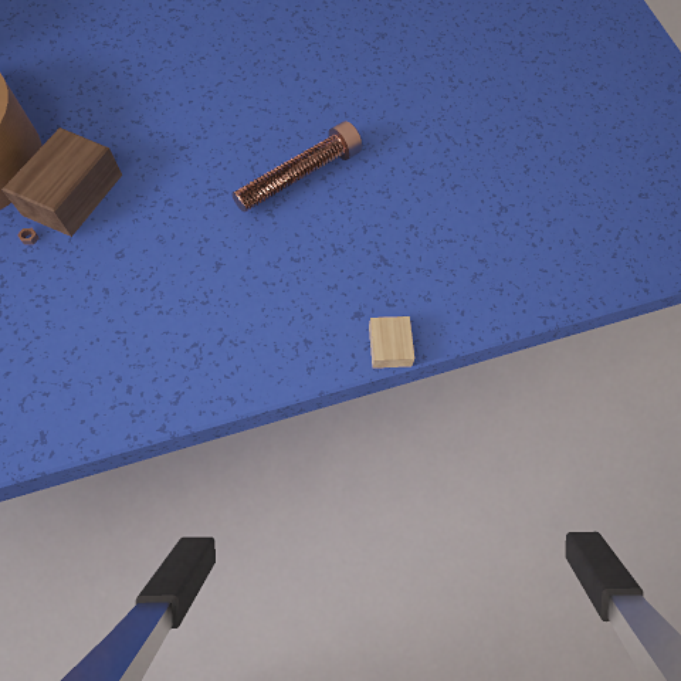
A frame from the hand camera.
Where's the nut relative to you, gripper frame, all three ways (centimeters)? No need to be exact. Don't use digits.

Left by twenty-four centimetres, then up by nine centimetres, then forward by twenty-four centimetres.

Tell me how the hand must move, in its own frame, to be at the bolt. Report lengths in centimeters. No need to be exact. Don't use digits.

Left by six centimetres, then up by fourteen centimetres, then forward by twenty-eight centimetres.

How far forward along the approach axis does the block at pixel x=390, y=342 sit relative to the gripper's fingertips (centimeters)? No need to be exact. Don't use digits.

Twenty-two centimetres.

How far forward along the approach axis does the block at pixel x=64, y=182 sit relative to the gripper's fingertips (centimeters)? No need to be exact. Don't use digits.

Twenty-three centimetres.

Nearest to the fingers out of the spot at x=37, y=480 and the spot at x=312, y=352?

The spot at x=312, y=352.

